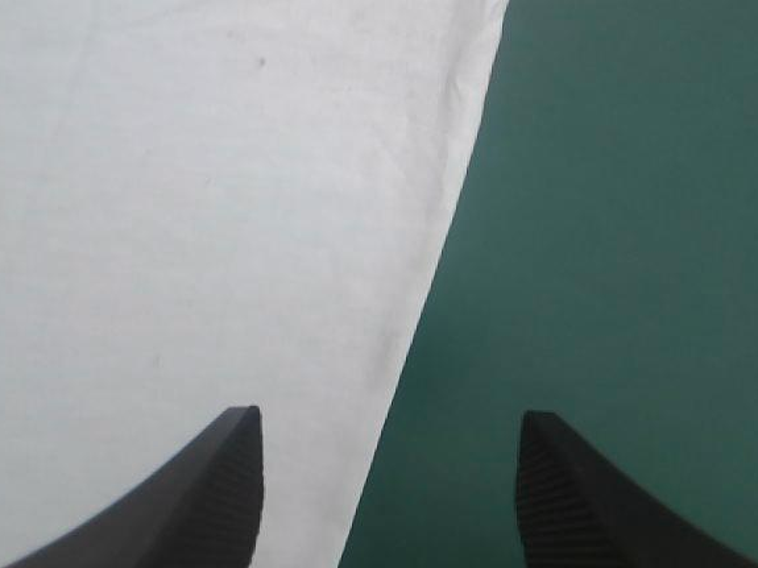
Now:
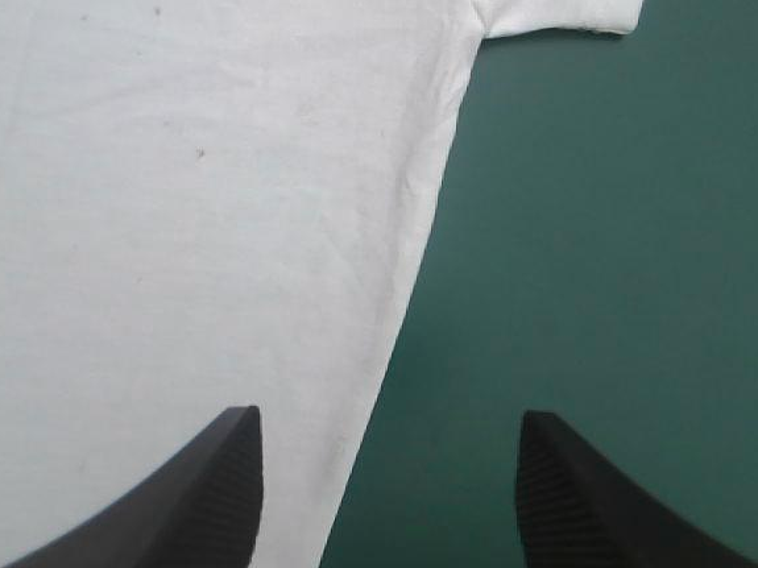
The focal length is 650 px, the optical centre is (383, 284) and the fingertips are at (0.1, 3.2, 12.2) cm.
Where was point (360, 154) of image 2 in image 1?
[409, 58]
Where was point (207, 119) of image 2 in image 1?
[269, 28]
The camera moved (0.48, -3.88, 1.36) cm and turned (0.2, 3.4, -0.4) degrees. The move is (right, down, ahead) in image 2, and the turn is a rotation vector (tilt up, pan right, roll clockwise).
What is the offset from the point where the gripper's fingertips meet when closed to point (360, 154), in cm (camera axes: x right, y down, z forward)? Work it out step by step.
In image 1: (409, 58)
Lens distortion: small
With the camera's turn undone = (409, 58) rotated by (-0.2, -3.4, 0.4) degrees = (372, 61)
Parallax in y = 61 - 154 = -93 px
Pixels from centre = 61 - 284 = -223 px
Depth = (focal length · move down - pixels from centre · move ahead) / parallax = (650 · (-3.88) - (-223) · 1.36) / (-93) = (-2522 - (-303.28)) / (-93) = -2218.72 / (-93) = 23.9 cm
Right of the camera = (x - centre x) · depth / focal length = (360 - 383) · 23.9 / 650 = -0.8 cm
Down from the camera = (y - centre y) · depth / focal length = (154 - 284) · 23.9 / 650 = -4.8 cm
From the fingertips = (right, down, depth) - fingertips = (-0.8, -4.8, 23.9) - (0.1, 3.2, 12.2) = (-0.9, -8.0, 11.7) cm
Is that point where the fingertips would close? no
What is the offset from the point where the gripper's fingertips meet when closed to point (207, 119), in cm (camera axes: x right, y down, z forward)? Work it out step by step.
In image 1: (269, 28)
Lens distortion: small
With the camera's turn undone = (269, 28) rotated by (-0.2, -3.4, 0.4) degrees = (231, 27)
Parallax in y = 27 - 119 = -92 px
Pixels from centre = 27 - 284 = -257 px
Depth = (focal length · move down - pixels from centre · move ahead) / parallax = (650 · (-3.88) - (-257) · 1.36) / (-92) = (-2522 - (-349.52)) / (-92) = -2172.48 / (-92) = 23.6 cm
Right of the camera = (x - centre x) · depth / focal length = (207 - 383) · 23.6 / 650 = -6.4 cm
Down from the camera = (y - centre y) · depth / focal length = (119 - 284) · 23.6 / 650 = -6.0 cm
From the fingertips = (right, down, depth) - fingertips = (-6.4, -6.0, 23.6) - (0.1, 3.2, 12.2) = (-6.5, -9.2, 11.4) cm
Is that point where the fingertips would close? no
